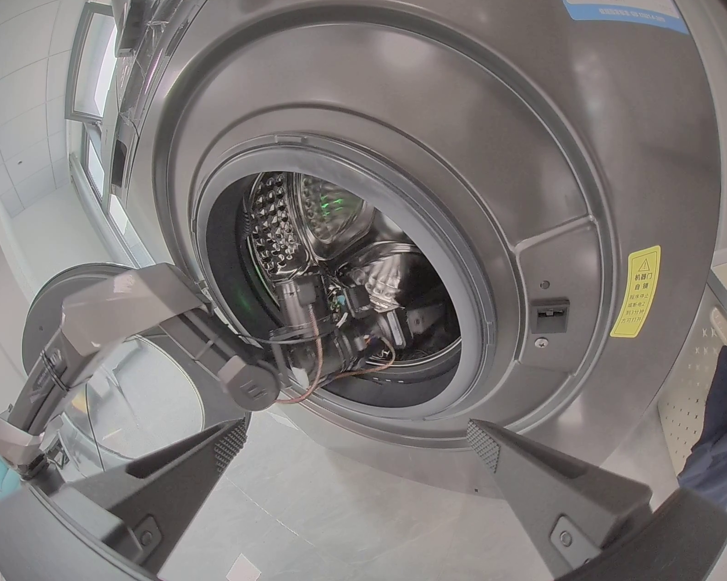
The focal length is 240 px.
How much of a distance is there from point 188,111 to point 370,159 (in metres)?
0.157

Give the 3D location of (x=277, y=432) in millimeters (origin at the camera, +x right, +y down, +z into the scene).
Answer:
(-278, 466, 670)

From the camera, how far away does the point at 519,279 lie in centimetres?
11.4

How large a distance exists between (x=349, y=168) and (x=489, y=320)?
0.378 ft

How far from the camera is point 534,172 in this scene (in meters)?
0.082

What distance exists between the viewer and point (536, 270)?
0.107 metres

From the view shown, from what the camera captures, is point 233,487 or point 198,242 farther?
point 233,487

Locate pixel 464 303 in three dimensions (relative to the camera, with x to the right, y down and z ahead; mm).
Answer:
(59, 7, 133)

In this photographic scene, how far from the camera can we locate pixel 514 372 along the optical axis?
15.0 cm

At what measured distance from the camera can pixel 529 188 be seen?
3.45 inches

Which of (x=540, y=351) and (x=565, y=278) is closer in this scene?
(x=565, y=278)

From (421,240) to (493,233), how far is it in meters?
0.036

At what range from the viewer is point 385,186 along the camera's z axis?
11.2 centimetres

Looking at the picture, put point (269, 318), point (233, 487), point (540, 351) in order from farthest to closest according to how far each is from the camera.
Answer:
point (233, 487) > point (269, 318) > point (540, 351)

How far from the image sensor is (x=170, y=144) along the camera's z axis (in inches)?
6.14

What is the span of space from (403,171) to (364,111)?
3.5 cm

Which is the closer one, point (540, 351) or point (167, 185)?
point (540, 351)

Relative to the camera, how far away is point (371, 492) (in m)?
0.429

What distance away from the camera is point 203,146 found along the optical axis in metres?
0.150

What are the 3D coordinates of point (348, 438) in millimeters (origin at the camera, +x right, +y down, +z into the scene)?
(-26, 284, 406)

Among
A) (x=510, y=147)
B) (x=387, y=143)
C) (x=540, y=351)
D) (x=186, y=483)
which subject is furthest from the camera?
(x=540, y=351)

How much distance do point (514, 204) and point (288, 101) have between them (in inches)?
5.04
